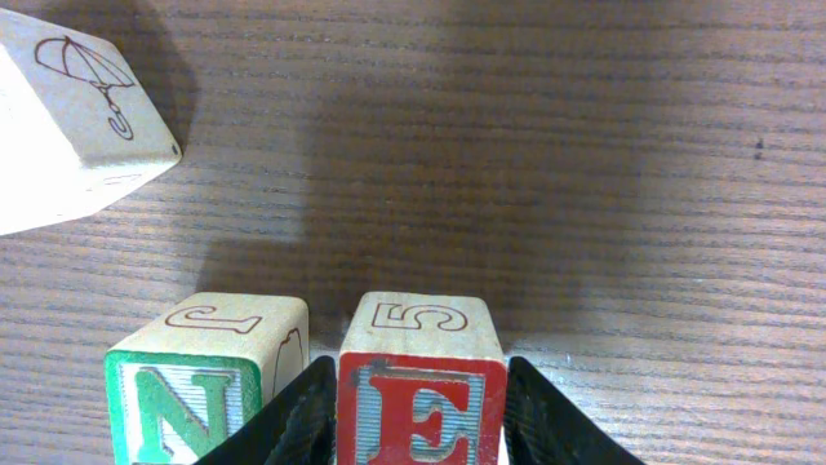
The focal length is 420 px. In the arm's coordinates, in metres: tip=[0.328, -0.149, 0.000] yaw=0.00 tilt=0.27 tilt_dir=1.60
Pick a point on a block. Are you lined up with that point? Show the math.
Block: pixel (422, 372)
Where the gripper would land: (412, 381)
Gap right in the picture ≈ 0.002 m
Gap up in the picture ≈ 0.014 m
Picture right, in the arm's axes = (cos(yaw), sin(yaw)) = (cos(0.00), sin(0.00)) = (1.000, 0.000)
Picture up, in the arm's axes = (-sin(yaw), cos(yaw)) = (0.000, 1.000)
Move = gap right × picture right + gap up × picture up = 0.002 × (1.000, 0.000) + 0.014 × (0.000, 1.000) = (0.002, 0.014) m
New position = tip + move = (0.328, -0.149) + (0.002, 0.014) = (0.330, -0.135) m
Distance to move = √(0.002² + 0.014²) = 0.014 m
Lined up (within 0.02 m)? 0.014 < 0.02, so yes
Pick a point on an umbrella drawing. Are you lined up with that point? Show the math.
Umbrella drawing: pixel (67, 57)
Where the gripper would land: (412, 381)
Gap right in the picture ≈ -0.064 m
Gap up in the picture ≈ 0.068 m
Picture right, in the arm's axes = (cos(yaw), sin(yaw)) = (cos(0.00), sin(0.00)) = (1.000, 0.000)
Picture up, in the arm's axes = (-sin(yaw), cos(yaw)) = (0.000, 1.000)
Move = gap right × picture right + gap up × picture up = -0.064 × (1.000, 0.000) + 0.068 × (0.000, 1.000) = (-0.064, 0.068) m
New position = tip + move = (0.328, -0.149) + (-0.064, 0.068) = (0.264, -0.081) m
Distance to move = √((-0.064)² + 0.068²) = 0.093 m
Lined up (within 0.02 m)? 0.093 ≥ 0.02, so no
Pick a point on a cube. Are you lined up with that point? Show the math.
Cube: pixel (87, 141)
Where the gripper would land: (412, 381)
Gap right in the picture ≈ -0.056 m
Gap up in the picture ≈ 0.053 m
Picture right, in the arm's axes = (cos(yaw), sin(yaw)) = (cos(0.00), sin(0.00)) = (1.000, 0.000)
Picture up, in the arm's axes = (-sin(yaw), cos(yaw)) = (0.000, 1.000)
Move = gap right × picture right + gap up × picture up = -0.056 × (1.000, 0.000) + 0.053 × (0.000, 1.000) = (-0.056, 0.053) m
New position = tip + move = (0.328, -0.149) + (-0.056, 0.053) = (0.272, -0.096) m
Distance to move = √((-0.056)² + 0.053²) = 0.077 m
Lined up (within 0.02 m)? 0.077 ≥ 0.02, so no
